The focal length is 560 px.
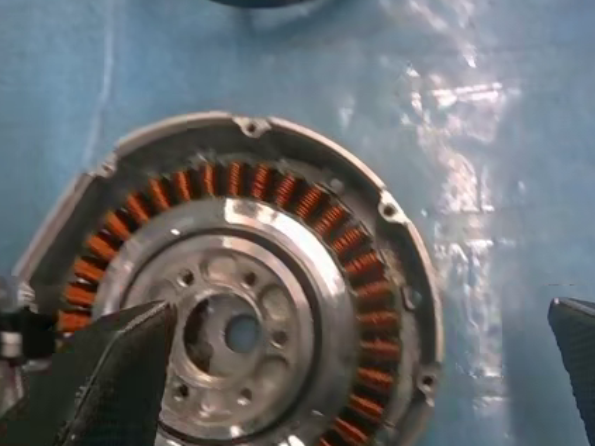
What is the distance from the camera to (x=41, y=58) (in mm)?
166

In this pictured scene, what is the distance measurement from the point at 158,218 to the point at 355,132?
5.5 cm

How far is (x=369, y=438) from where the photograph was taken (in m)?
0.107

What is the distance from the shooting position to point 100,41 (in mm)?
163

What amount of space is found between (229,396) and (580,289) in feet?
0.275

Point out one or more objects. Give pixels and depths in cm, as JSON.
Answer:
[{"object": "motor housing", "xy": [245, 348], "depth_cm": 11.8}]

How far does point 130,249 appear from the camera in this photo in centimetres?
11.9

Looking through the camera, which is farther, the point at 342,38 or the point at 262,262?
the point at 342,38

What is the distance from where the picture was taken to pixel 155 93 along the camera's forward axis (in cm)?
15.6

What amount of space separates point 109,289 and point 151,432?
0.044 metres

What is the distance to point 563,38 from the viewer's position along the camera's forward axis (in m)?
0.136

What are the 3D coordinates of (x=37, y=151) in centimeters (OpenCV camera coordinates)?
(-7.5, -2.0, 16.0)

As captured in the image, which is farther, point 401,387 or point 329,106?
point 329,106

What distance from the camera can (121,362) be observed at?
0.076m

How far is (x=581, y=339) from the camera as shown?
0.294 feet

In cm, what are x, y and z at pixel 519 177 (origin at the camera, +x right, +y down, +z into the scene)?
(5.3, -1.0, 13.2)

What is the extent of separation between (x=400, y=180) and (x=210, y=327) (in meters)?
0.059
